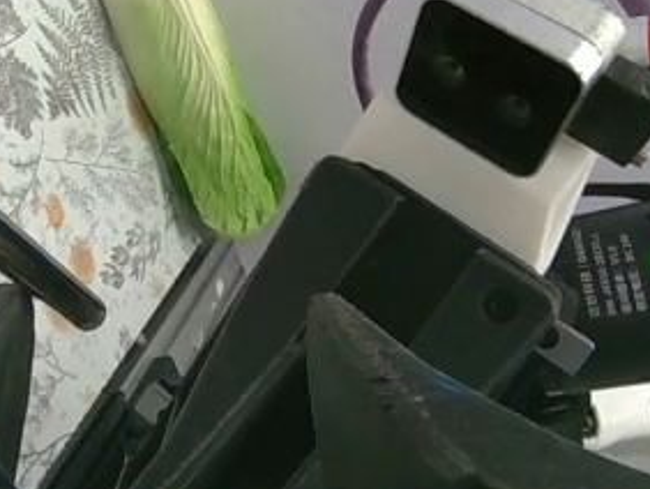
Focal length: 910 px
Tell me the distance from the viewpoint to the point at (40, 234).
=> 51.9 cm
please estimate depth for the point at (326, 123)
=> 74.2 cm
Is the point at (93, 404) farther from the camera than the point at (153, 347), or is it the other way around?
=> The point at (153, 347)
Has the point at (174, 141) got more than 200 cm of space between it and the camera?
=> No
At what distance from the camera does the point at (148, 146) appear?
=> 69.7 cm
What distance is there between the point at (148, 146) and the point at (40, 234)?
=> 19.4 cm
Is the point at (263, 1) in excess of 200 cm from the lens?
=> No
